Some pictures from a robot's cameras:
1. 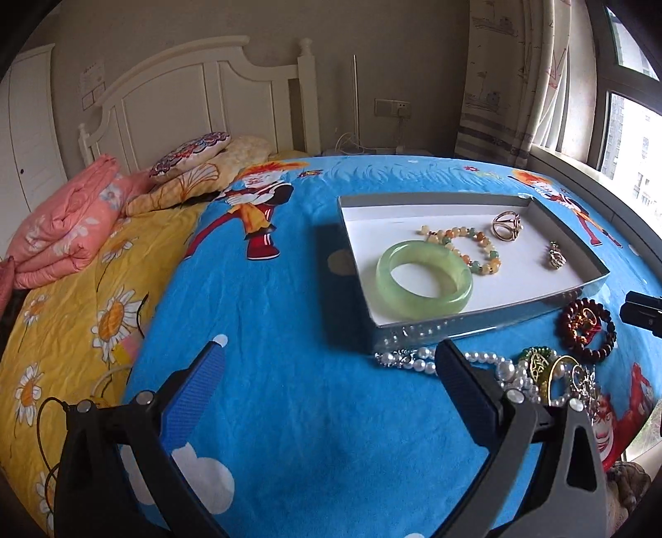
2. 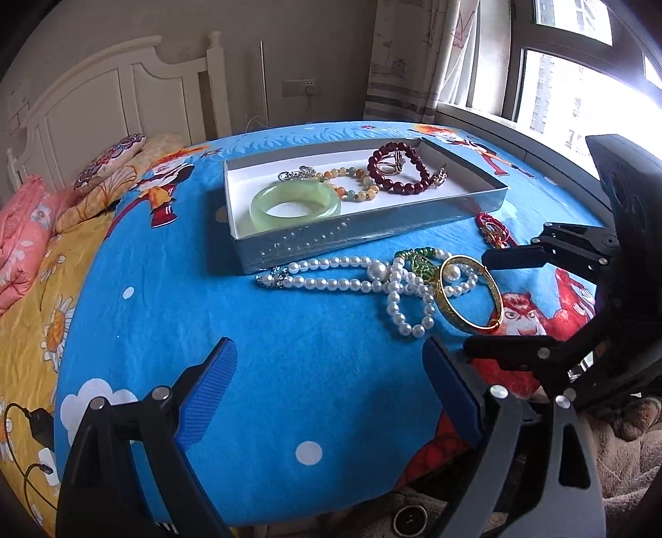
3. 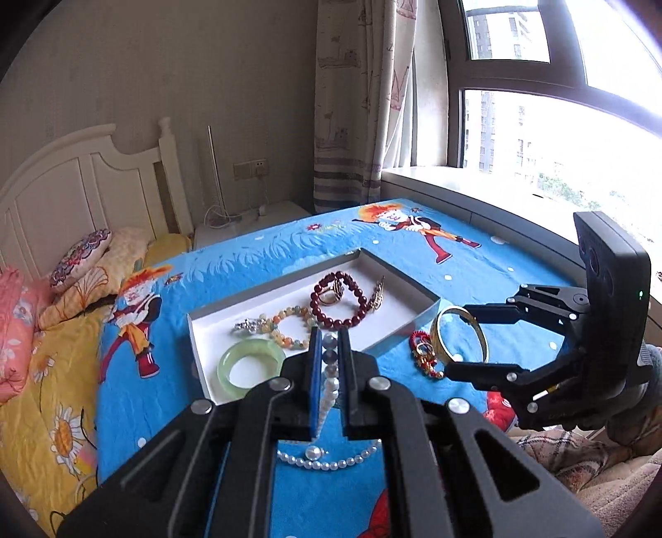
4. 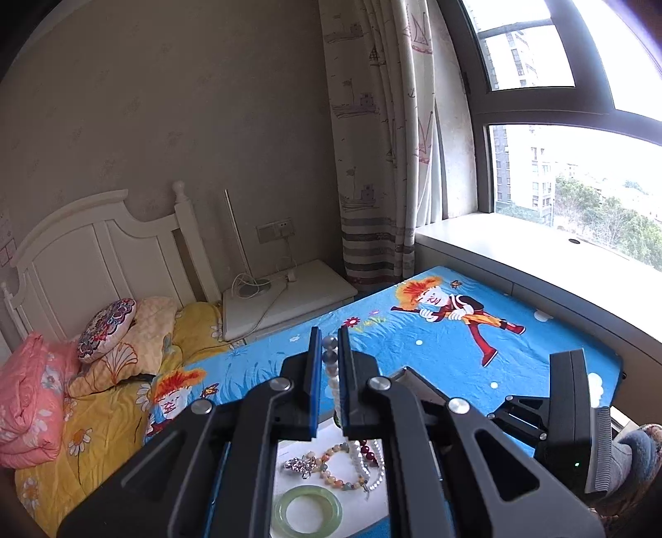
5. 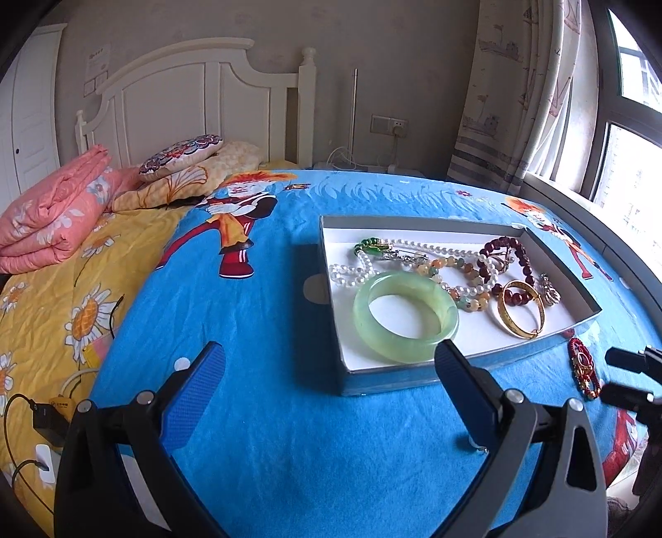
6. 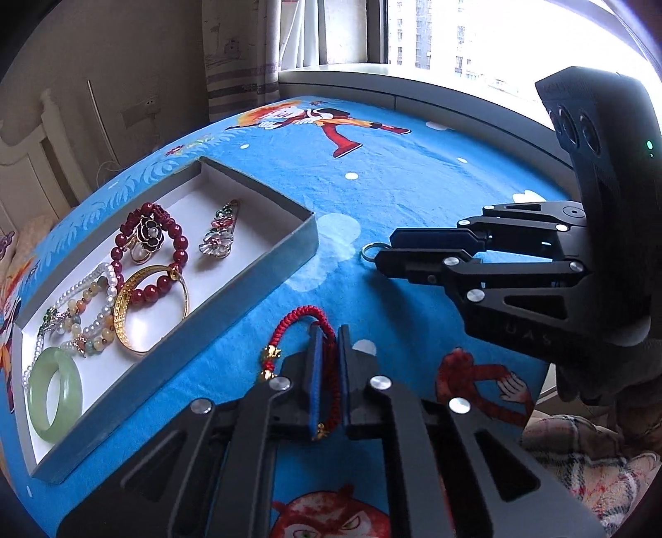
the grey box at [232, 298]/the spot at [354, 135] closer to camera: grey box at [232, 298]
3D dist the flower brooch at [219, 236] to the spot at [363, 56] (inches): 38.0
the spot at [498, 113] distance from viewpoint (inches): 10.3
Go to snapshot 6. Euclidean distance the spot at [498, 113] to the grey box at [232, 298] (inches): 16.3
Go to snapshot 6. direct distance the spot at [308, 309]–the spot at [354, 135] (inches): 10.2
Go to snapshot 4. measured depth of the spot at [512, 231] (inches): 27.0
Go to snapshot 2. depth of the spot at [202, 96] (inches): 32.7
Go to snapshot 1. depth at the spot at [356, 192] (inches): 13.4
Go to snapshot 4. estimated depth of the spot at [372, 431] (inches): 2.6
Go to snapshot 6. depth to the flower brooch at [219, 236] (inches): 6.4
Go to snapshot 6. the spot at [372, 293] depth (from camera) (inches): 5.8
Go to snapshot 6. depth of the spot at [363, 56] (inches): 27.3
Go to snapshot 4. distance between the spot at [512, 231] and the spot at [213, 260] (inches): 48.2
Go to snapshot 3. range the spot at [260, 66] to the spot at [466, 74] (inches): 36.7
